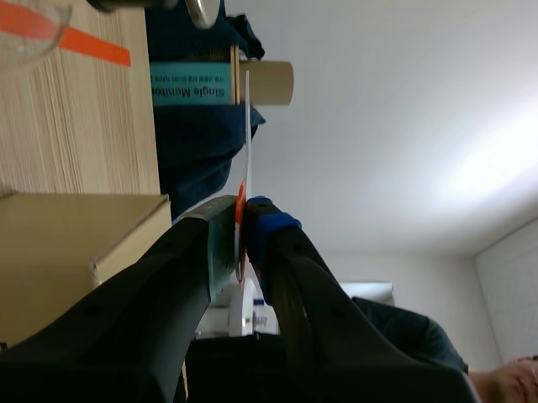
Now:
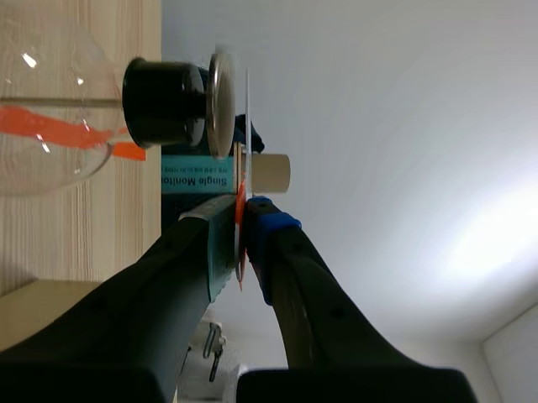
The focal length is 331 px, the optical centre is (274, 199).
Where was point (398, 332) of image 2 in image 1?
[395, 247]
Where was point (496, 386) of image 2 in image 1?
[481, 294]
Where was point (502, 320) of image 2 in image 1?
[496, 236]
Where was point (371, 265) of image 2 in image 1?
[374, 184]
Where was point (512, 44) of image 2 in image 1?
out of view
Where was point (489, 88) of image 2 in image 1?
out of view
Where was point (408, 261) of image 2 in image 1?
[412, 180]
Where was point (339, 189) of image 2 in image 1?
[344, 104]
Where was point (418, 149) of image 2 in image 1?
[433, 58]
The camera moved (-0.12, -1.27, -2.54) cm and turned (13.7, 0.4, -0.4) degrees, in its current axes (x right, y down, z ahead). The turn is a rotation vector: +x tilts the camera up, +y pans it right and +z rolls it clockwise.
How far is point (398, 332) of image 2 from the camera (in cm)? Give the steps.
Match in image 1: (395, 247)
Lens distortion: small
Corrected for the turn = (395, 247) rotated by (-13.7, -0.4, 0.4) degrees = (400, 333)
Parallax in x = 400 - 398 = 2 px, too small to triangulate
Depth: about 224.0 cm
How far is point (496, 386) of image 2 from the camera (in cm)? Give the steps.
Match in image 1: (481, 294)
Lens distortion: small
Corrected for the turn = (481, 294) rotated by (-13.7, -0.4, 0.4) degrees = (499, 389)
Parallax in x = 499 - 496 = 3 px, too small to triangulate
Depth: about 216.5 cm
